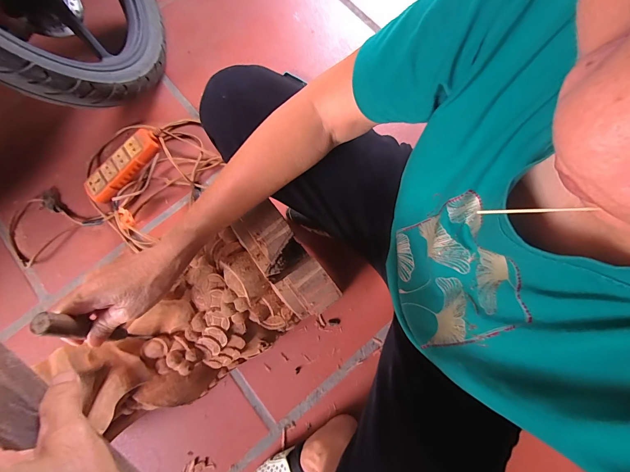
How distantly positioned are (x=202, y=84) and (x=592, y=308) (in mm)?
875

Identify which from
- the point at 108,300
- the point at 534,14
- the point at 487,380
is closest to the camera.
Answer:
the point at 534,14

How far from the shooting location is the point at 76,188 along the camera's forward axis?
748 mm

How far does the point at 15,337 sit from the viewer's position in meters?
0.669

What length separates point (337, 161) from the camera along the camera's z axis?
42.4cm

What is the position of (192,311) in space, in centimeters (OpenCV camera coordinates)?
(-16.9, 10.4, 44.3)

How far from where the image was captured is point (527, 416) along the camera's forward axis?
184 millimetres

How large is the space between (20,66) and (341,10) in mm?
735

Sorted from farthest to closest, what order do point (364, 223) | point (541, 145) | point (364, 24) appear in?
1. point (364, 24)
2. point (364, 223)
3. point (541, 145)

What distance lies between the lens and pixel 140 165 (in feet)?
2.338

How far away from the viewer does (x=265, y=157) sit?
0.328 meters

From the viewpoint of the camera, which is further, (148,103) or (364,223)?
(148,103)

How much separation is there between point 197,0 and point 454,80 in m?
0.950

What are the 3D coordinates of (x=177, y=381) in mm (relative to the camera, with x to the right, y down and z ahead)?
(-194, 206, 455)

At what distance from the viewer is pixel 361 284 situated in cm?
69.4

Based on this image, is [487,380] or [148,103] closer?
[487,380]

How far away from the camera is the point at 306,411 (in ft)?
2.087

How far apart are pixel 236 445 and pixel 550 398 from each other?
624mm

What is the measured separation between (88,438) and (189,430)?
0.519m

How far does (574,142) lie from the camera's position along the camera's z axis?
67mm

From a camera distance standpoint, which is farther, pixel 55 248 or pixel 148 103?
pixel 148 103

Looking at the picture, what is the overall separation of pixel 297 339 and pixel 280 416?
0.150 metres

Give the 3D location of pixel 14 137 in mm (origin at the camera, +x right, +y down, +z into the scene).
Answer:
(-769, -252, 822)
